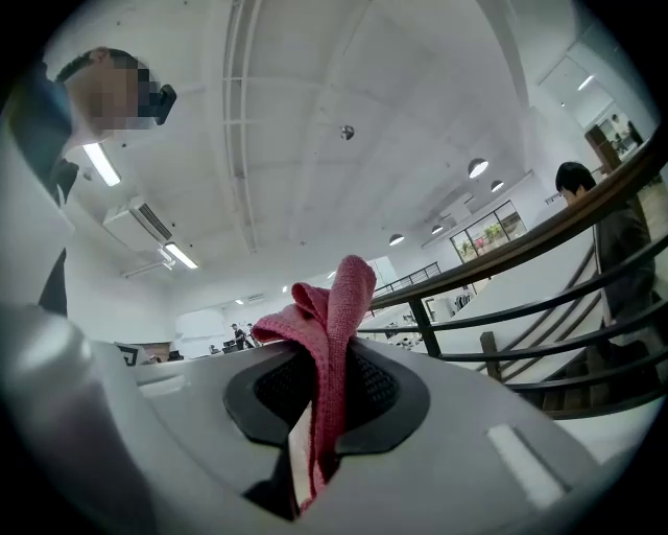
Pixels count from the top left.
(1) Compute the depth of the point at (245, 130) in camera coordinates. Report lengths in metres. Format: JSON
Solution: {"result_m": 1.54}
(2) Compared with the point at (222, 155), is the point at (431, 128) closer to the camera? Format: JSON
Solution: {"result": false}
(3) Work out how far the point at (242, 271) is from the camera's viewpoint. Report lengths in metres. Format: JSON
Solution: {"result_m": 4.18}
(4) camera-to-point at (383, 338) minus camera-to-point at (454, 286)? Report lengths in metres. Format: JSON
Solution: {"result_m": 4.40}
(5) What's the camera depth reading for the point at (246, 207)? Report lengths in metres. Format: JSON
Solution: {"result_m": 2.84}
